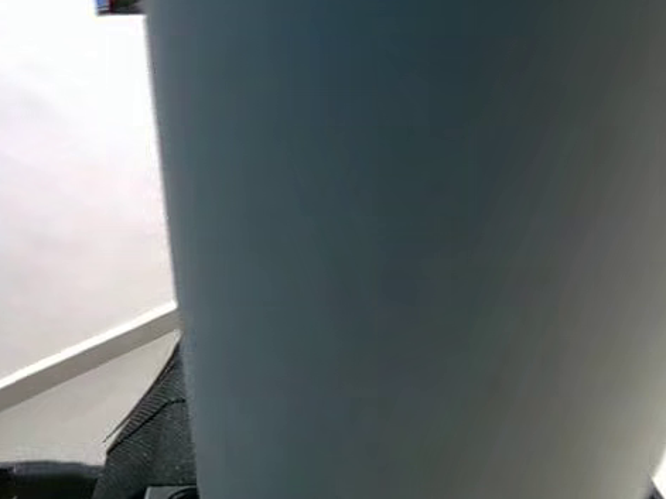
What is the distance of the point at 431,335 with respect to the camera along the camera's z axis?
0.147ft

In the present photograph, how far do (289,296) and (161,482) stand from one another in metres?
0.030

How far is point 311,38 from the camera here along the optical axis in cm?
3.9

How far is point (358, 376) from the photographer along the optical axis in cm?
4.7

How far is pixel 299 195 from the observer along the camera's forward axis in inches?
1.70

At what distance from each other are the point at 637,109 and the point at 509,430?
27 millimetres

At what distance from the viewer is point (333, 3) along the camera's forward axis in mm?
38

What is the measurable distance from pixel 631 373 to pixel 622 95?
23 mm

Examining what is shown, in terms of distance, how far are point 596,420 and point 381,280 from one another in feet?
0.078

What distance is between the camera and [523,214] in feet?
0.136

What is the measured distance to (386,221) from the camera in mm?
42

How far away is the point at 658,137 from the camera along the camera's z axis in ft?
0.135

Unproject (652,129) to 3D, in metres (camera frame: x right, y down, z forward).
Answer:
(0.022, -0.008, 0.041)

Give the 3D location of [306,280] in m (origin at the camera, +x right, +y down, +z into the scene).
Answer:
(-0.002, 0.003, 0.045)

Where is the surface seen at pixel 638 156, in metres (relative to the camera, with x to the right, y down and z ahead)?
(0.021, -0.006, 0.041)

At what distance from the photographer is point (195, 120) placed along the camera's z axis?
0.149ft
